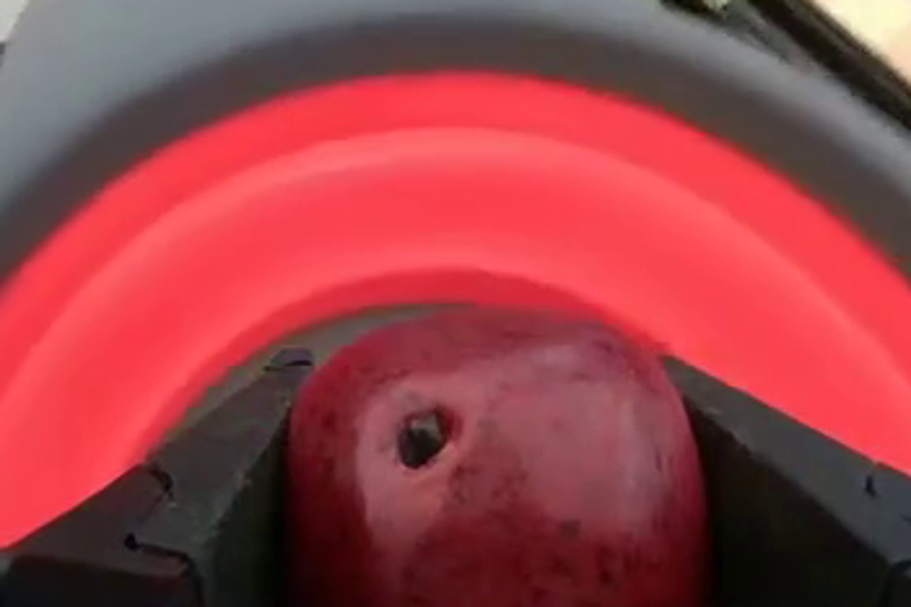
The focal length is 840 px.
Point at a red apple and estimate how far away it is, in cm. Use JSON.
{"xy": [494, 499], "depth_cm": 7.4}
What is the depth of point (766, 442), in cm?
7.9
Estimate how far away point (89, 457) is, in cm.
12.6
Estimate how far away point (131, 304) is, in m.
0.13
